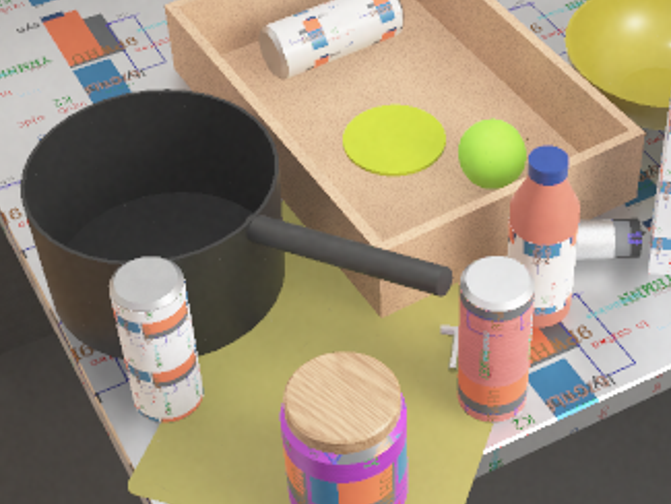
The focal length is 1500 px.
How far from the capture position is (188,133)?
126.7 cm

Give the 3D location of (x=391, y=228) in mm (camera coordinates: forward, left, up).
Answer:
(1275, -48, 20)

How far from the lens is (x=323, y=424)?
994 mm

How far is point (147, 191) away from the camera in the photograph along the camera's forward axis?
1.311m

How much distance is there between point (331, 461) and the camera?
3.266 ft

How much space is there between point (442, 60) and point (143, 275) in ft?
1.568

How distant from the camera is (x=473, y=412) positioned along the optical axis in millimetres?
1122

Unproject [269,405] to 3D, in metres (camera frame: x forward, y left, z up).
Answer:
(1.150, 0.051, -0.118)

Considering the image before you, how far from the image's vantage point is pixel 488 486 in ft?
7.309

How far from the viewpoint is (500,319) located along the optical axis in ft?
3.410

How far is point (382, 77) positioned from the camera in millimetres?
1416

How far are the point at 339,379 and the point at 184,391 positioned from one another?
154mm

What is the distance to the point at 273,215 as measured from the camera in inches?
45.87

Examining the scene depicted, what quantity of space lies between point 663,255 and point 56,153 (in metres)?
0.500

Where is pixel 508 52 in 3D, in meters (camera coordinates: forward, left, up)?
(1.372, -0.159, 0.183)

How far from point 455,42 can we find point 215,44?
0.231m
